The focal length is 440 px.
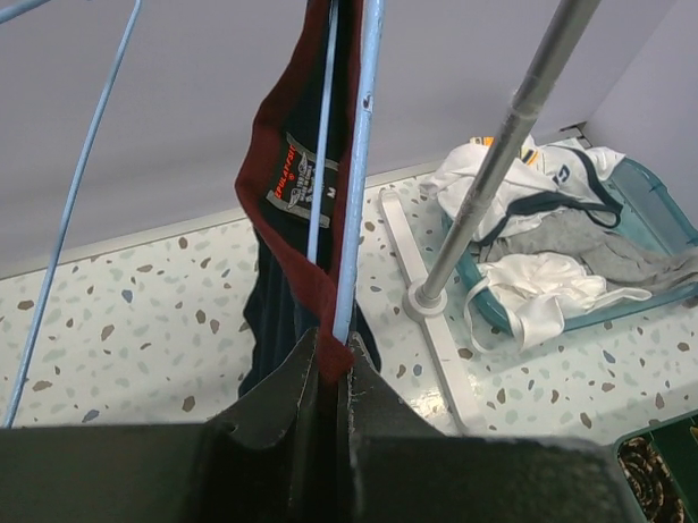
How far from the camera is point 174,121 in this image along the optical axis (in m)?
0.53

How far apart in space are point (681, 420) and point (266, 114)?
0.56m

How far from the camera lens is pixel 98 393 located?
0.53 meters

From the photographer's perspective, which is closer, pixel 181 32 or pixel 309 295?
pixel 309 295

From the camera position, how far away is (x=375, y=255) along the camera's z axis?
0.66 meters

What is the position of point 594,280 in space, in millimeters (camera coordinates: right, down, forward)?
(329, 26, 582)

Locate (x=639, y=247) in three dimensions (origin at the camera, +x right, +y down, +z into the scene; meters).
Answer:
(0.452, -0.021, 0.672)

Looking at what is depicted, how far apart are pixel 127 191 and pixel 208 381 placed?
0.28 meters

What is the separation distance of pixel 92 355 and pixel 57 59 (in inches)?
13.22

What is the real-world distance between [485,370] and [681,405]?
0.904 feet

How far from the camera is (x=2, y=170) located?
1.659 feet

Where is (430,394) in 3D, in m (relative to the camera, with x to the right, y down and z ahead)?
(0.105, 0.171, 0.563)

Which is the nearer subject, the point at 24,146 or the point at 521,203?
the point at 24,146

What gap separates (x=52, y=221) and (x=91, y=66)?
24.6cm

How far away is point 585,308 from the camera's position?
0.56m

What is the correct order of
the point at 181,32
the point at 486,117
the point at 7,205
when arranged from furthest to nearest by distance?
the point at 486,117 > the point at 7,205 > the point at 181,32

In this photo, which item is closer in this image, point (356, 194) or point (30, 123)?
point (356, 194)

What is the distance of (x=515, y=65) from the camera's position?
2.160 feet

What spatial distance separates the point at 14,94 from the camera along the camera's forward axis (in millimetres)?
441

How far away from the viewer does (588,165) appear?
26.17 inches

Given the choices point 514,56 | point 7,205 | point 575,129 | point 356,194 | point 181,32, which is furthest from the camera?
point 575,129

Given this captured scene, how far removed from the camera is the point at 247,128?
580 millimetres

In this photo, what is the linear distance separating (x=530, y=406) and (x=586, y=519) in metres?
0.60
